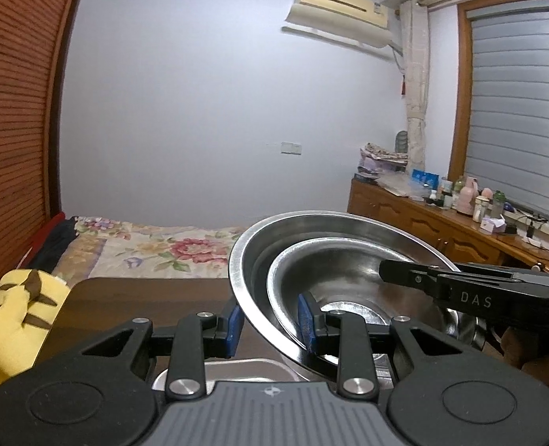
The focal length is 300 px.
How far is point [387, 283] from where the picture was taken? Maybe 0.209 m.
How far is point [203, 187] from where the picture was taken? Maybe 2.220 m.
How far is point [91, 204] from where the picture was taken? Maybe 2.004 m.
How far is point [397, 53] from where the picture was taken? Maybe 2.250 m.
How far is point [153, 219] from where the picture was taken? Maybe 2.186 m.
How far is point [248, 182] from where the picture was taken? Maybe 2.305 m.
